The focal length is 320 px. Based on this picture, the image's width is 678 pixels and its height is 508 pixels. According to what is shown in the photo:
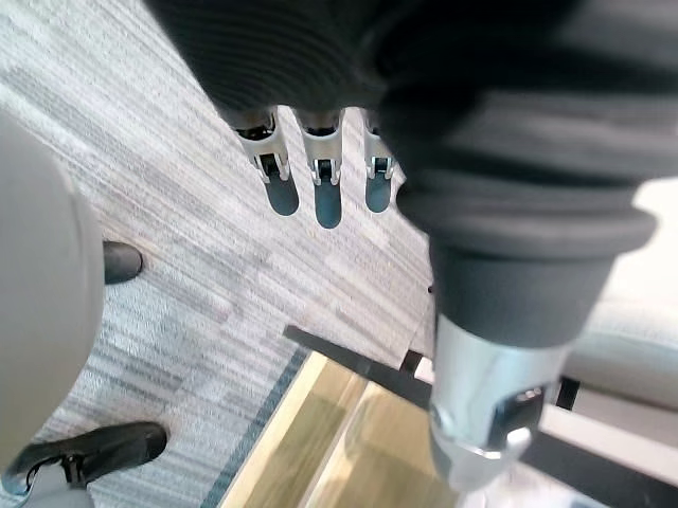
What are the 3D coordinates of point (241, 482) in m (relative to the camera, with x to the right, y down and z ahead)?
(-0.158, 0.325, 0.470)

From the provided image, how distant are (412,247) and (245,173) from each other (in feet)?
1.36

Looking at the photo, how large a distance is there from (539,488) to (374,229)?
0.57 meters

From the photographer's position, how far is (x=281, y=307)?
60.4 cm

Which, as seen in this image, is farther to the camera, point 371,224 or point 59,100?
point 371,224

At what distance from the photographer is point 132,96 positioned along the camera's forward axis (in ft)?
1.62

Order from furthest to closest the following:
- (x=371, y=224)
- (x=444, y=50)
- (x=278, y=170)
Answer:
(x=371, y=224) > (x=278, y=170) > (x=444, y=50)

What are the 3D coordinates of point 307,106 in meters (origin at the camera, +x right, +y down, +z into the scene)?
(-0.010, -0.037, 0.075)

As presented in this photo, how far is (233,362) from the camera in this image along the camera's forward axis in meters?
0.56

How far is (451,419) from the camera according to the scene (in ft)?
0.23

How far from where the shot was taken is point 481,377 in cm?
6.1

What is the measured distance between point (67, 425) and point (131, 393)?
85 mm

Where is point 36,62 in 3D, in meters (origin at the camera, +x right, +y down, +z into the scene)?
(-0.440, -0.282, 0.440)

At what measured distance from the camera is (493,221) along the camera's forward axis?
4.8 centimetres

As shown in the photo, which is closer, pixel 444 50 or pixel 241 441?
pixel 444 50

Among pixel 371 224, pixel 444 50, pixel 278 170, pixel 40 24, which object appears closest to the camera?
pixel 444 50

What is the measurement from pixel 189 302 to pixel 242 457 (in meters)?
0.29

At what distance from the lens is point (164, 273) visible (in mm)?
510

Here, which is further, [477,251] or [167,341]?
[167,341]

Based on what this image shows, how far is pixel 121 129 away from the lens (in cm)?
48.5

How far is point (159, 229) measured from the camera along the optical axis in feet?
1.66

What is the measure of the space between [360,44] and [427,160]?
0.02 meters

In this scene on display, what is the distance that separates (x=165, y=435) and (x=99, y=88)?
54.1 centimetres
